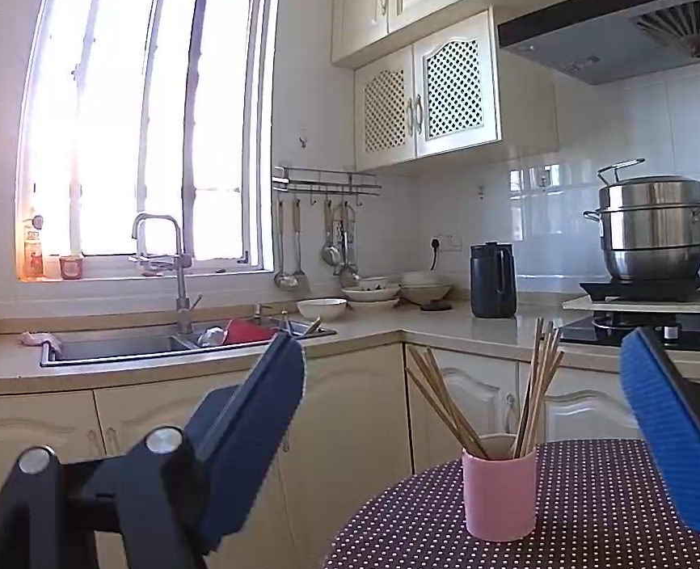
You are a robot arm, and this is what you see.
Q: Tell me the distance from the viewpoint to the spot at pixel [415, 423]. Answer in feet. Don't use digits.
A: five feet
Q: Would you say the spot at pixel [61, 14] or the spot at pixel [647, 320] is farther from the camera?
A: the spot at pixel [61, 14]
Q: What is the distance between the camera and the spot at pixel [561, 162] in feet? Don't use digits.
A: five feet
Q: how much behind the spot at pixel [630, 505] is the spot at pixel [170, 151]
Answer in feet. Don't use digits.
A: four feet
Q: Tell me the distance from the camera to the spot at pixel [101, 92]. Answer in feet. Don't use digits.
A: five feet
